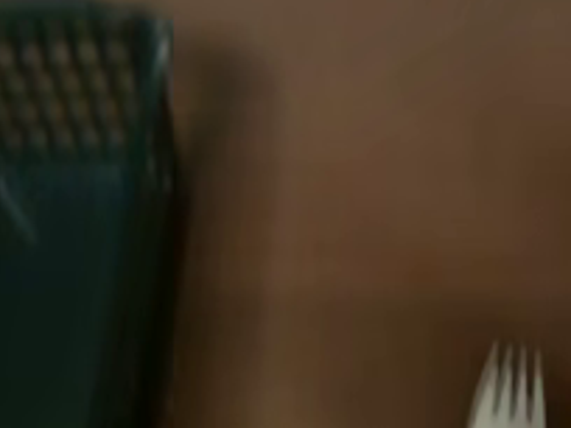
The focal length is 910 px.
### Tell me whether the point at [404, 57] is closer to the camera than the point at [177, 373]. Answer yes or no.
no

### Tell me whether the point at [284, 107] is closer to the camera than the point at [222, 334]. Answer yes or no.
no

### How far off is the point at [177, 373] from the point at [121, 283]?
around 5.8 centimeters

